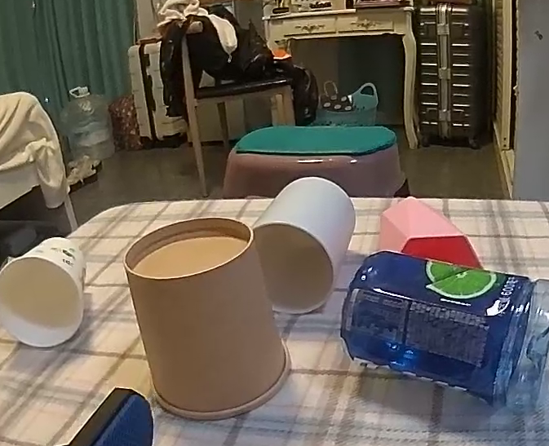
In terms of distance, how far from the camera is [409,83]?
2.29 m

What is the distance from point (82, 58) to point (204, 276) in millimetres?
3766

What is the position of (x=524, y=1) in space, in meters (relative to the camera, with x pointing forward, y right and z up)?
(1.018, 0.577, 0.549)

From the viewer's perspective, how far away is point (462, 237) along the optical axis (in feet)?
0.96

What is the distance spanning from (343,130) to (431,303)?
30.87 inches

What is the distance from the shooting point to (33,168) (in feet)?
5.67

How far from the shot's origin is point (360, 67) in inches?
101.90

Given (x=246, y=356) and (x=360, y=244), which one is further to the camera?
(x=360, y=244)

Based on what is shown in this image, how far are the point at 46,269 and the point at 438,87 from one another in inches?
88.19

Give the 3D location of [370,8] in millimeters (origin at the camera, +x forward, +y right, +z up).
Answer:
(2242, 430, 1040)

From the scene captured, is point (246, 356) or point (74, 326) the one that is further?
point (74, 326)

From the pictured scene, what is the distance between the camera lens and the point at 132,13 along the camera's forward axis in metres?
3.21

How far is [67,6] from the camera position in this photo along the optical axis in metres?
3.37

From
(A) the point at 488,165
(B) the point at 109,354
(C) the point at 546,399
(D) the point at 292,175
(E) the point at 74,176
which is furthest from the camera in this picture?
(E) the point at 74,176

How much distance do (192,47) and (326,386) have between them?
1.83 m

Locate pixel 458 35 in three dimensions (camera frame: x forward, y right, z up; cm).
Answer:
(212.1, 82.8, 89.1)

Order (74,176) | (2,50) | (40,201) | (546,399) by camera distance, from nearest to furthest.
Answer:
(546,399) < (40,201) < (74,176) < (2,50)

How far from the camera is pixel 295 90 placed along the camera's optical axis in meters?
1.91

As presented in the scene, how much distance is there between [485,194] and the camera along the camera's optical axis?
1814 mm

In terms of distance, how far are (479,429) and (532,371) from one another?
0.138ft

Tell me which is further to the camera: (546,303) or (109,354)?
(109,354)

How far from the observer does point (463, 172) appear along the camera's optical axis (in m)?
2.05

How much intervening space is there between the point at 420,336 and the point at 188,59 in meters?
1.87
